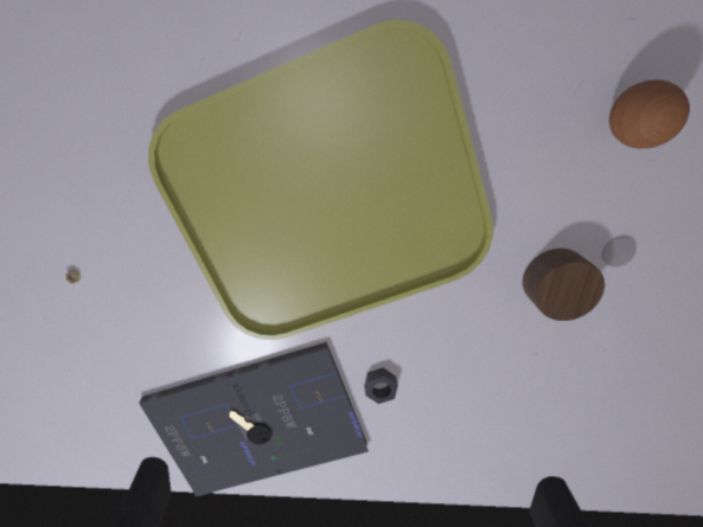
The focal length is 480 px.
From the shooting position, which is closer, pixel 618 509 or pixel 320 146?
pixel 320 146

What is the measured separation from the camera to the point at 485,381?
0.433 meters

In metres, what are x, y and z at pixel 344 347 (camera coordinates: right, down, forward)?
(-0.007, 0.072, 0.409)

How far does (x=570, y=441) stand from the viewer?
1.530ft

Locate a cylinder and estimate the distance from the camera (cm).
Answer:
(563,284), 36.9 cm

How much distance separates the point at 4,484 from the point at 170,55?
0.707 m

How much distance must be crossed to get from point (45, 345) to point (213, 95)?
0.260 m

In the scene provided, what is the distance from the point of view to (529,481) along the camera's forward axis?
48.4cm

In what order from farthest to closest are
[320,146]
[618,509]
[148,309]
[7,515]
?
[7,515] → [618,509] → [148,309] → [320,146]

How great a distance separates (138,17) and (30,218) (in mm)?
170

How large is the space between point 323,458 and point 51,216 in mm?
312

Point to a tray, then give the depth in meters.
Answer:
(327, 182), 0.349 meters

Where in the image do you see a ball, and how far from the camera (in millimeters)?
(649,114), 311 millimeters

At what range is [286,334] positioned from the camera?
15.23 inches

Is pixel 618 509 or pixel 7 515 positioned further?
pixel 7 515

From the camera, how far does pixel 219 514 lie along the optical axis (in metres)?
0.668

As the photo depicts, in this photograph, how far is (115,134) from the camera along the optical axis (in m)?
0.326

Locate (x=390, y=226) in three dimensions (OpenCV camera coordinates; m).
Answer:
(0.028, -0.027, 0.366)

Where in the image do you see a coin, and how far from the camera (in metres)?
(619, 251), 0.389 metres

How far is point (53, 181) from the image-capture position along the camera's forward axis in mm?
336

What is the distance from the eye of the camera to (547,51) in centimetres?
32.9

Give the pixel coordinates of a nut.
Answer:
[383,392]

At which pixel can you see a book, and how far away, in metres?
[269,398], 0.414 metres
